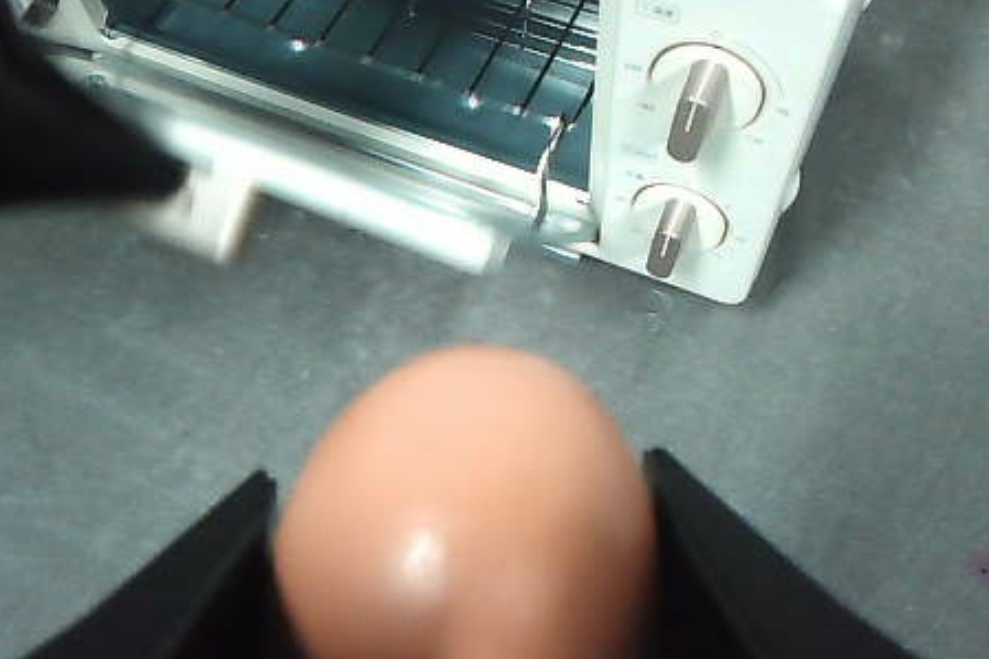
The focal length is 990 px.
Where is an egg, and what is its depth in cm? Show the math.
Position in the image: (468, 532)
Edges: (274, 566), (655, 566)
Span in pixels = 655 - 274 = 381 px
Physical span ≈ 3.9 cm
Distance from the camera = focal length * physical span / span in pixels = 990 * 3.9 / 381 = 10.1 cm
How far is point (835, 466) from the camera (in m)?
0.403
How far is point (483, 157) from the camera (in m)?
0.417
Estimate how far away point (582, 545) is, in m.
0.096
